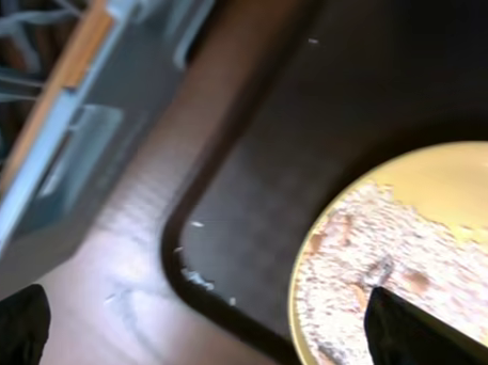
| fingertips → the yellow plate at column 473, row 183 (mm) | 189 |
| sideways offset of the black tray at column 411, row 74 from fingertips (mm) | right: 118 |
| remaining gripper advance to the black tray (mm) | 135 |
| wrist frame vert delta from the gripper axis to the black tray (mm) | up: 50 |
